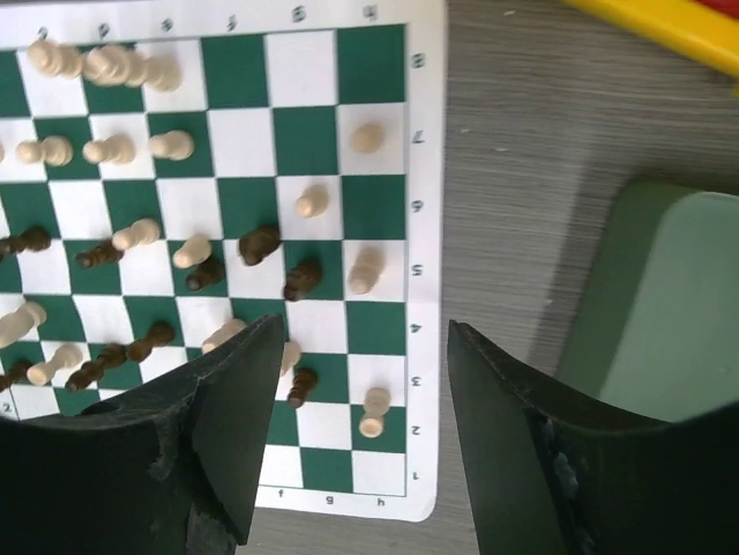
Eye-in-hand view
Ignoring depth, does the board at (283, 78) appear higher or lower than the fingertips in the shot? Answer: higher
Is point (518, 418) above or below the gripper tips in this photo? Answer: below
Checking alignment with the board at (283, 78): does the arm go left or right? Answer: left
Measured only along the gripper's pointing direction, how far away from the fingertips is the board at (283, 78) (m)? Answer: 0.154
